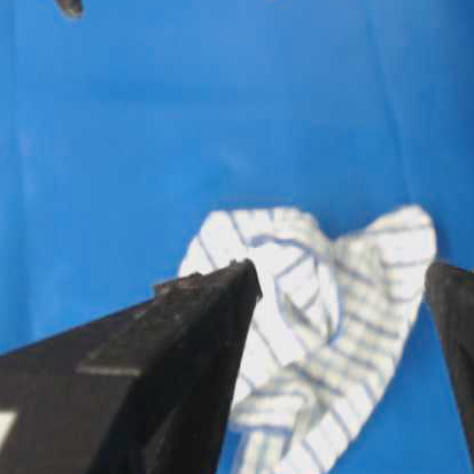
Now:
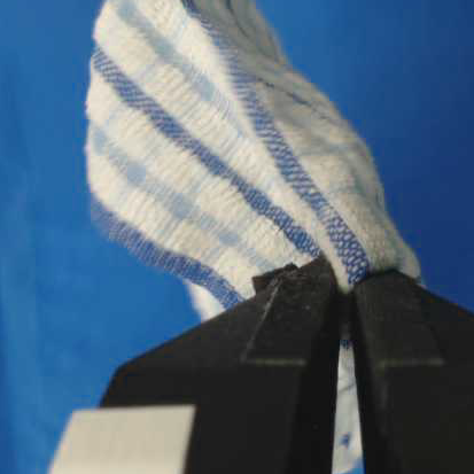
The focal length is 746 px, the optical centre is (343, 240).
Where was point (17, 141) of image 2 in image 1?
[51, 220]
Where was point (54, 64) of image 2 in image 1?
[84, 163]
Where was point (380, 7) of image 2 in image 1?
[332, 134]
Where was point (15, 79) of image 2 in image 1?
[52, 173]
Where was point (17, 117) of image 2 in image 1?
[52, 201]
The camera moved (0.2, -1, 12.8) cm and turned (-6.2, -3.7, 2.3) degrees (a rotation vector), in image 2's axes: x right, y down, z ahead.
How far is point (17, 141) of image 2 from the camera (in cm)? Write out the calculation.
Match in image 1: (51, 220)
Lens distortion: small
With the camera's turn undone = (51, 220) rotated by (6.2, 3.7, -2.3) degrees = (101, 151)
Parallax in x = 101 − 17 = 84 px
Pixels from centre = 101 − 343 = -242 px
Depth = (focal length × move right − pixels from centre × move ahead) / parallax = (746 × 0.2 − (-242) × 12.8) / 84 = (149.2 − (-3097.6)) / 84 = 3246.8 / 84 = 38.7 cm
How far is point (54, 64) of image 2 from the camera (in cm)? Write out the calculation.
Match in image 1: (84, 163)
Lens distortion: small
With the camera's turn undone = (84, 163) rotated by (6.2, 3.7, -2.3) degrees = (129, 92)
Parallax in x = 129 − 54 = 75 px
Pixels from centre = 129 − 343 = -214 px
Depth = (focal length × move right − pixels from centre × move ahead) / parallax = (746 × 0.2 − (-214) × 12.8) / 75 = (149.2 − (-2739.2)) / 75 = 2888.4 / 75 = 38.5 cm
